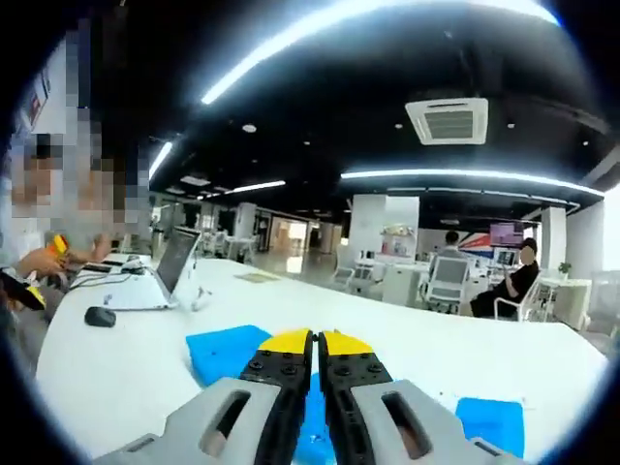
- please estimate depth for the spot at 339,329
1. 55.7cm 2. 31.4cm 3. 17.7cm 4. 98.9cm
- 1. 55.7cm
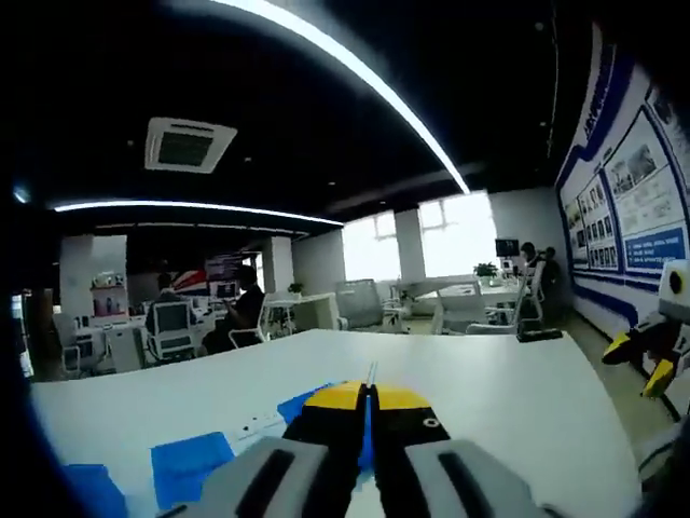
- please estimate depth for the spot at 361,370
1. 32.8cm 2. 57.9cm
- 2. 57.9cm
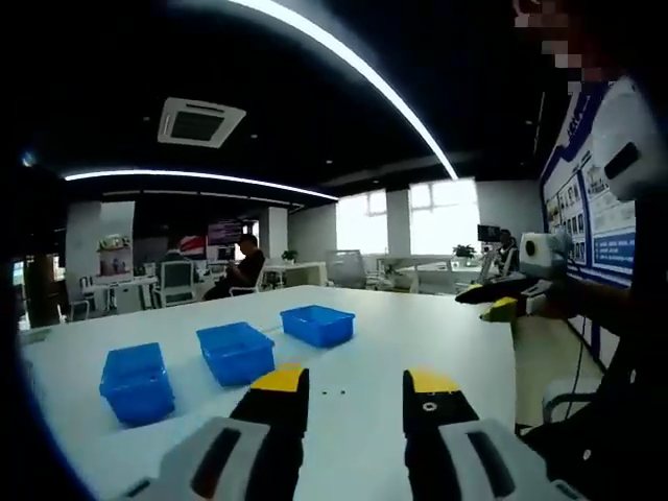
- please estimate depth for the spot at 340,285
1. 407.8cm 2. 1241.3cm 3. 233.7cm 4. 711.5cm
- 3. 233.7cm
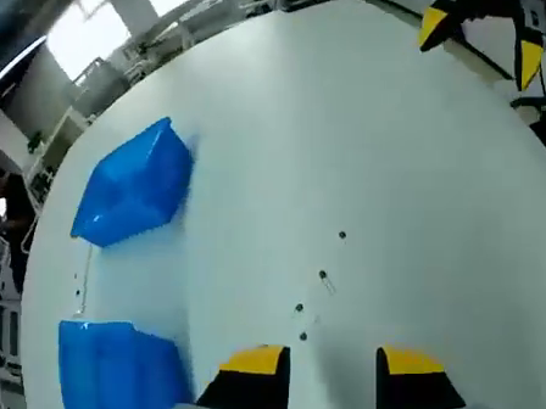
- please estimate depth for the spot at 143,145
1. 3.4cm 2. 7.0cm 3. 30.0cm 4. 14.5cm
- 3. 30.0cm
